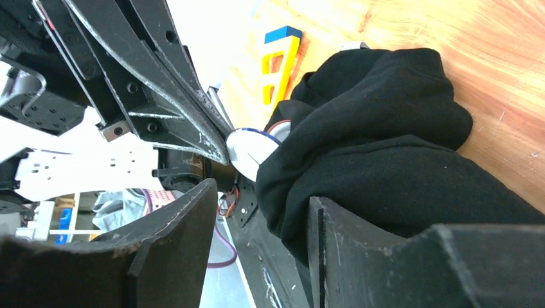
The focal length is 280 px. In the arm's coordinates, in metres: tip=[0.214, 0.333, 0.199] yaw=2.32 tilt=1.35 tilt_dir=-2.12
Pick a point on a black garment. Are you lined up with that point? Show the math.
Black garment: at (366, 154)
Going straight down, the gripper lands at: (418, 212)
Offset right in the picture: about 0.050 m, after correcting for the viewing angle (in raw pixels, the point is left of the landing spot)
Offset up in the picture: about 0.010 m
Picture right, in the arm's axes = (cos(yaw), sin(yaw)) = (cos(2.32), sin(2.32)) = (-0.681, 0.732)
Picture up, in the arm's axes = (-sin(yaw), cos(yaw)) = (-0.732, -0.681)
Move = offset right * picture right + offset up * picture up = 0.050 * (-0.681, 0.732) + 0.010 * (-0.732, -0.681) = (-0.041, 0.030) m
Goal = tip + move = (0.214, 0.333) + (-0.041, 0.030) = (0.173, 0.363) m
Distance to move = sqrt((-0.041)^2 + 0.030^2) = 0.051 m
Lined up (within 0.02 m)? 0.051 >= 0.02, so no
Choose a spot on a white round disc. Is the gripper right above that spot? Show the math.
White round disc: at (252, 144)
Going straight down, the gripper lands at: (418, 212)
Offset right in the picture: about 0.011 m, after correcting for the viewing angle (in raw pixels, the point is left of the landing spot)
Offset up in the picture: about 0.017 m
Picture right, in the arm's axes = (cos(yaw), sin(yaw)) = (cos(2.32), sin(2.32)) = (-0.681, 0.732)
Picture up, in the arm's axes = (-sin(yaw), cos(yaw)) = (-0.732, -0.681)
Move = offset right * picture right + offset up * picture up = 0.011 * (-0.681, 0.732) + 0.017 * (-0.732, -0.681) = (-0.020, -0.004) m
Goal = tip + move = (0.214, 0.333) + (-0.020, -0.004) = (0.194, 0.329) m
Distance to move = sqrt((-0.020)^2 + (-0.004)^2) = 0.02040 m
Lined up (within 0.02 m)? 0.02040 >= 0.02, so no
